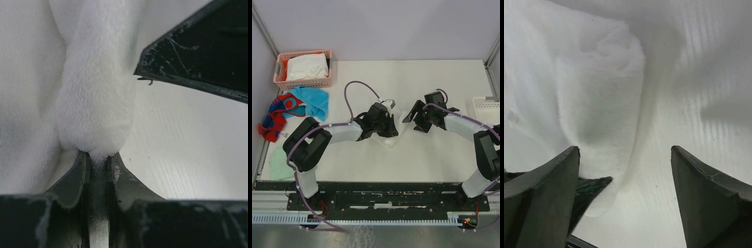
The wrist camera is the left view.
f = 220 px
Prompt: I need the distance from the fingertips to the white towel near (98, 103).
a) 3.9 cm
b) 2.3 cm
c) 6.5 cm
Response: a

